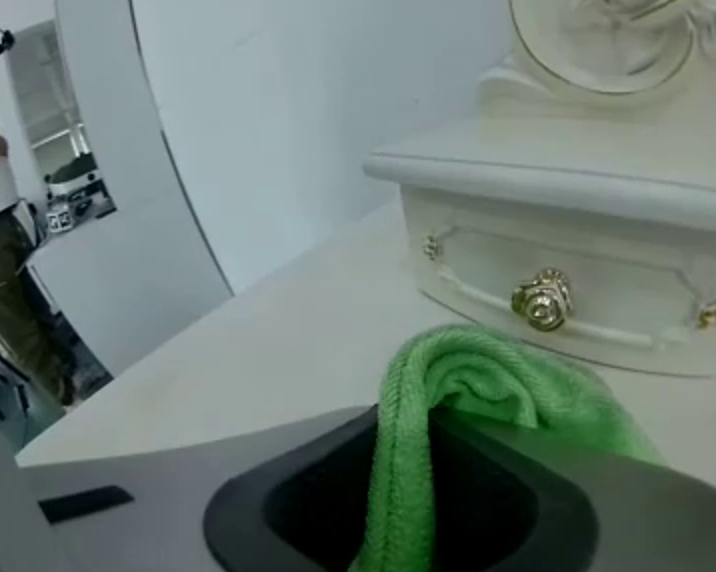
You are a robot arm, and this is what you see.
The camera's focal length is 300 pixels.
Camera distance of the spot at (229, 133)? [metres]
0.573 m
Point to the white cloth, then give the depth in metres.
not visible
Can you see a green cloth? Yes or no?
yes
